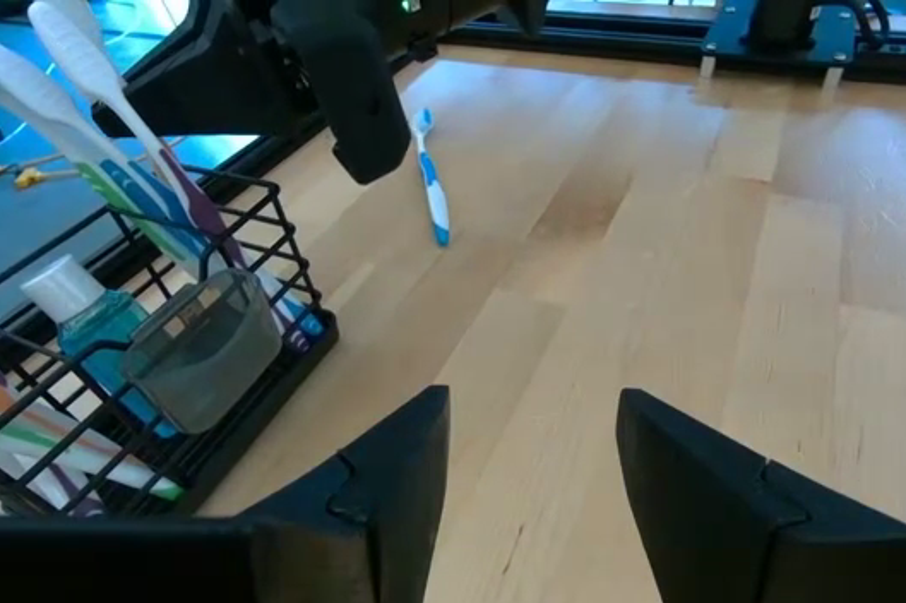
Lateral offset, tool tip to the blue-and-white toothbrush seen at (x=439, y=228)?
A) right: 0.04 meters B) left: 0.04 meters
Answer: B) left: 0.04 meters
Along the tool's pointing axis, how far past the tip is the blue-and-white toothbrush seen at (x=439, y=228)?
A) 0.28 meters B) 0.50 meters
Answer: A) 0.28 meters
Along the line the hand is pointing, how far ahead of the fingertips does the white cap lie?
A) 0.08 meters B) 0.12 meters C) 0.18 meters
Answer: B) 0.12 meters
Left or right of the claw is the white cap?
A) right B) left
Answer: B) left
